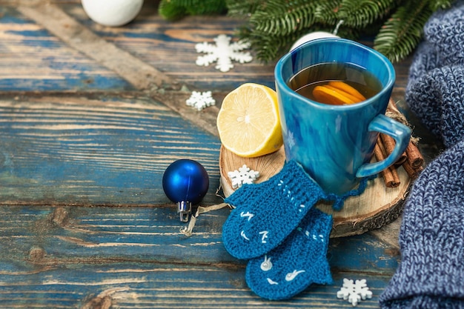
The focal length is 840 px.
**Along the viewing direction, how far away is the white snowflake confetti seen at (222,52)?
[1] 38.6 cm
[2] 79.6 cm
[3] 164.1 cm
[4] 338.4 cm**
2

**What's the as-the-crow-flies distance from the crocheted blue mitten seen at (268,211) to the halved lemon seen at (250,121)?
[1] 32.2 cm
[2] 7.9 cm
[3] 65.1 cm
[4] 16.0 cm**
2

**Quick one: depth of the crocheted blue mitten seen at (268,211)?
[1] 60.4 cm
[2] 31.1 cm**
1

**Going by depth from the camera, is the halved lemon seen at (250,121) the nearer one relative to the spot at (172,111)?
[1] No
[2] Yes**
2

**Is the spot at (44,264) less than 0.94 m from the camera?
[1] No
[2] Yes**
2

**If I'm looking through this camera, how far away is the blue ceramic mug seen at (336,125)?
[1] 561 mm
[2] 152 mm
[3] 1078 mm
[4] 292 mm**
1

